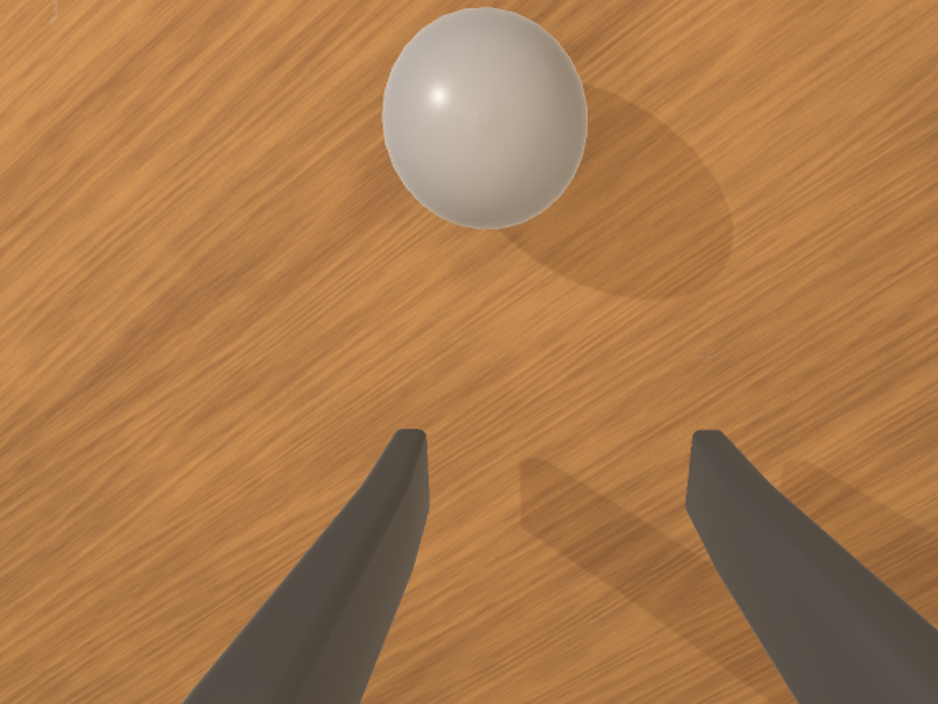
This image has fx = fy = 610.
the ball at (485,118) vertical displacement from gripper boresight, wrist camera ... up: 0.080 meters
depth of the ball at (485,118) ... 0.110 meters
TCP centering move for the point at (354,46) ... left: 0.048 meters; up: 0.098 meters
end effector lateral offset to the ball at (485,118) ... left: 0.016 meters
